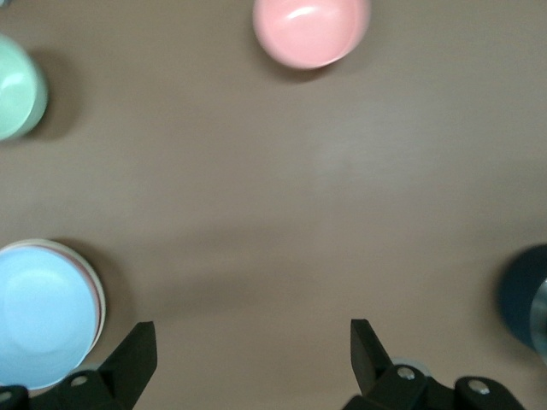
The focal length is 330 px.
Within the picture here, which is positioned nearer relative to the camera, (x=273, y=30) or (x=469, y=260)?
(x=273, y=30)

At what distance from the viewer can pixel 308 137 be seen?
0.478 meters

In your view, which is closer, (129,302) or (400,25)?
(400,25)

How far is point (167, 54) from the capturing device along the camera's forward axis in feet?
1.569

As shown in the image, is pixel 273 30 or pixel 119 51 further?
pixel 119 51

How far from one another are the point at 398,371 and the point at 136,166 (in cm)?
46.9

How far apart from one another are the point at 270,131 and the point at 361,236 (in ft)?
0.663

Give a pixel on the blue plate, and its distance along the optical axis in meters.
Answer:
(44, 313), 0.471 meters

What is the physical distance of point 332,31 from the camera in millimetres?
453

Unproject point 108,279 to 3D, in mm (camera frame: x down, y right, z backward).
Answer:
(111, -251, -495)

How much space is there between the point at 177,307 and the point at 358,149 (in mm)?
356

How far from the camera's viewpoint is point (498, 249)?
47.6cm

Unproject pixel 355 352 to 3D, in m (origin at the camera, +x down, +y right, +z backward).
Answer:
(0.063, 0.034, -0.142)

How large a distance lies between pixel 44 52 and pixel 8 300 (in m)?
0.365

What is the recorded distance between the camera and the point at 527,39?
0.459 meters

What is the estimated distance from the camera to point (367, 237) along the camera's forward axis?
48.0 centimetres

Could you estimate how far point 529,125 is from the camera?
46.5cm

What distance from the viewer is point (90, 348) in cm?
45.6
